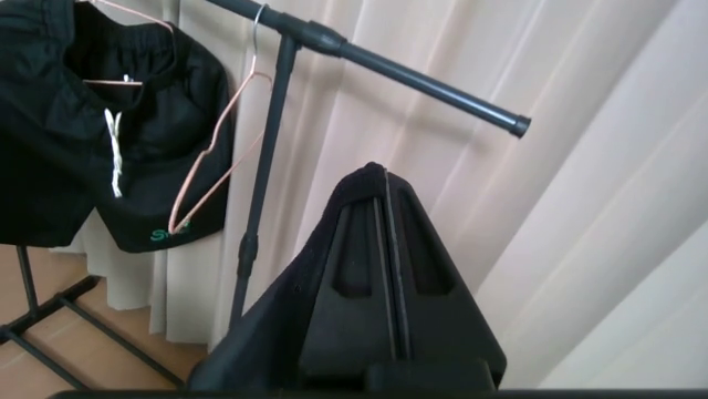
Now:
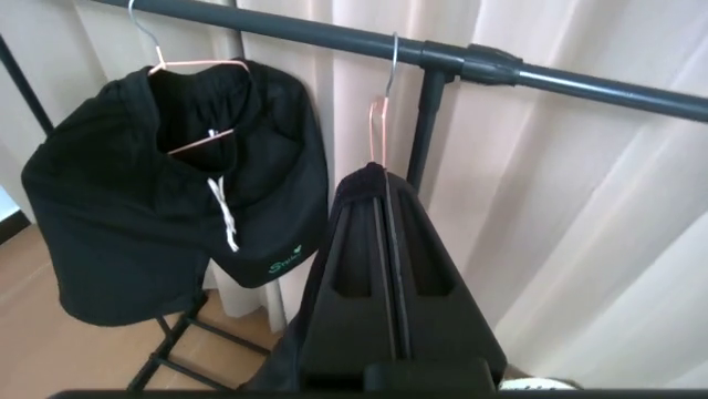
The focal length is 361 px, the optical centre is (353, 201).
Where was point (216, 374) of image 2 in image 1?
[70, 362]
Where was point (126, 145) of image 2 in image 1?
[36, 54]
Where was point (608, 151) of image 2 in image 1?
[447, 169]
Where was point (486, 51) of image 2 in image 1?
[322, 26]
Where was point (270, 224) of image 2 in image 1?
[162, 186]
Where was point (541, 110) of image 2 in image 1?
[407, 134]
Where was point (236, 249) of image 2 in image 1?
[118, 196]
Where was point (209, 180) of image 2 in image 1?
[106, 110]
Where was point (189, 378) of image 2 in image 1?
[37, 361]
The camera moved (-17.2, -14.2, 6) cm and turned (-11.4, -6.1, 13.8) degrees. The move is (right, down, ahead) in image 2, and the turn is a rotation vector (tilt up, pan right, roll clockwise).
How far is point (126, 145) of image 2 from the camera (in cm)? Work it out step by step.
Match in image 1: (36, 54)
Lens distortion: too large to triangulate
Estimated depth ≈ 50.1 cm
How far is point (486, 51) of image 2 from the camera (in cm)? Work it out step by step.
Match in image 1: (322, 26)
Lens distortion: small
Without the rotation = (322, 26) rotated by (11.4, 6.1, -13.8) degrees = (304, -61)
Parallax in x = 304 − 486 = -182 px
Pixels from centre = 304 − 353 = -49 px
Depth = (focal length × move right − pixels from centre × move ahead) / parallax = (361 × (-17.2) − (-49) × 6) / (-182) = (-6209.2 − (-294)) / (-182) = -5915.2 / (-182) = 32.5 cm
